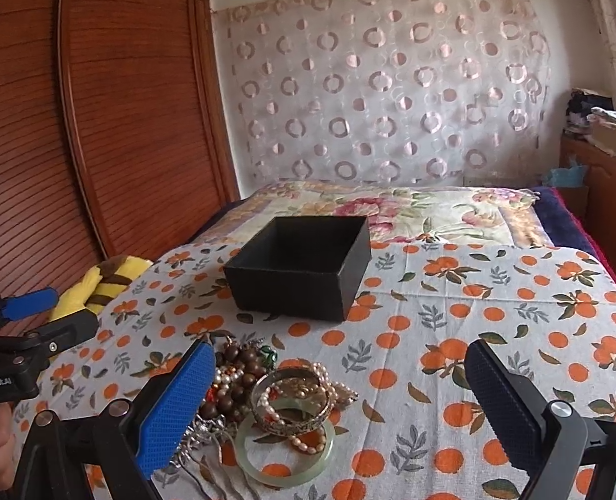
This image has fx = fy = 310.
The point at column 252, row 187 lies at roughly 248.5 centimeters from the camera.
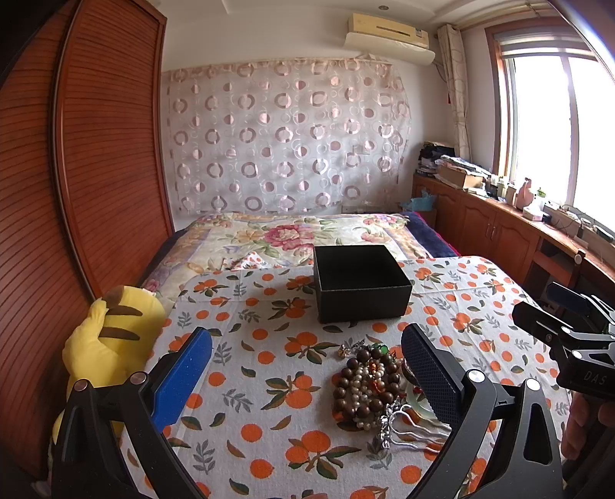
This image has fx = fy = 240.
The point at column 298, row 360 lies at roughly 26.7 centimeters from the camera.
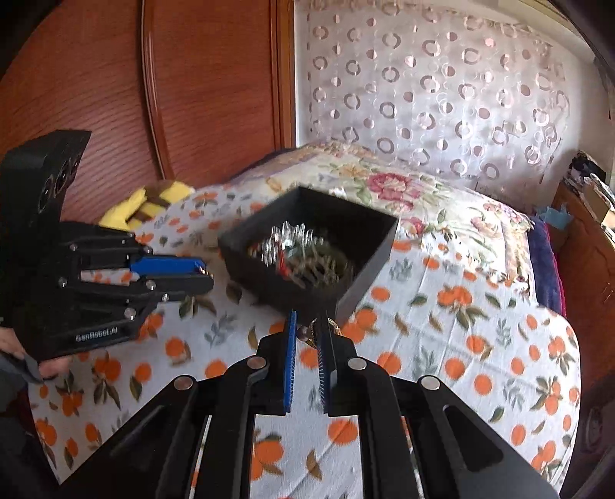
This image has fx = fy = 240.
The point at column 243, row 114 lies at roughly 95.7 centimeters from the camera.
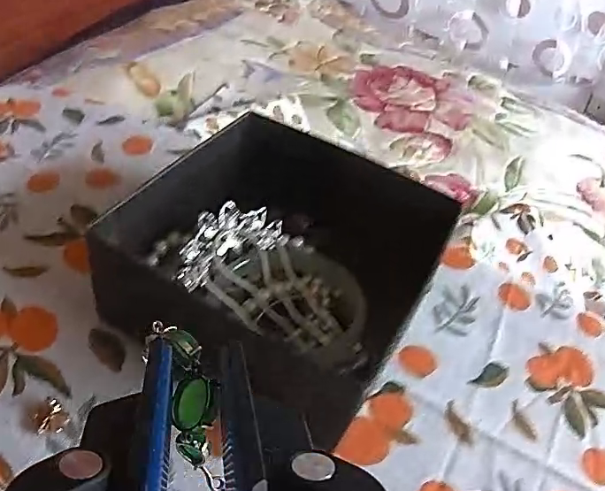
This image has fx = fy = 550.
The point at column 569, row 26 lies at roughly 170.1 centimeters from the camera.
